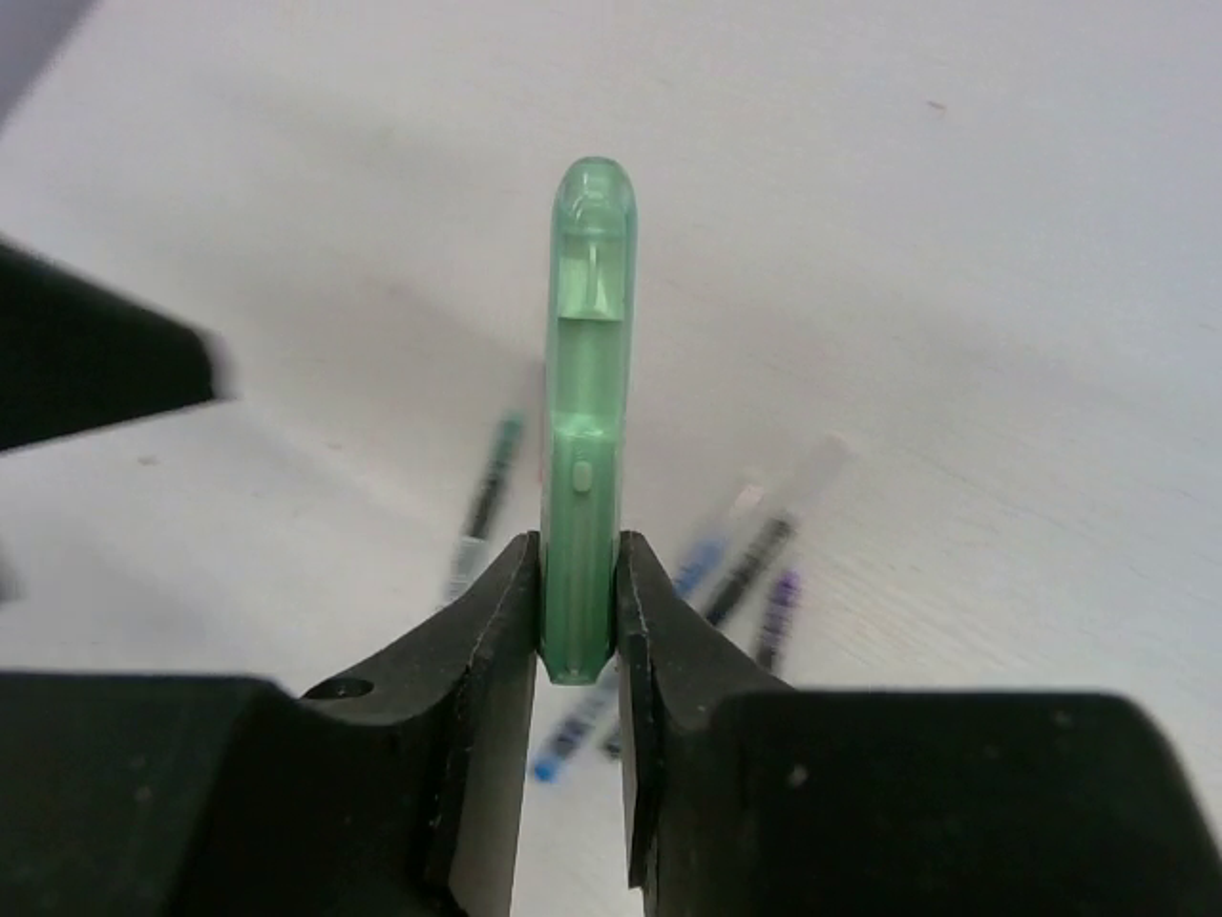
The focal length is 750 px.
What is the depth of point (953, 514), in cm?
28.1
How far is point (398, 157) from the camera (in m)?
0.38
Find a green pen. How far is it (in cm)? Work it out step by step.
Pixel: (596, 209)
Edge pixels: (574, 683), (597, 158)
Apparent span = √((597 - 574)² + (683 - 158)²) = 526 px
Actual span ≈ 8.1 cm
Depth = focal length × actual span / apparent span = 750 × 8.1 / 526 = 11.5 cm
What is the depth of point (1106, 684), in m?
0.26
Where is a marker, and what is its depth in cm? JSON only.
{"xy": [472, 545], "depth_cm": 31.4}
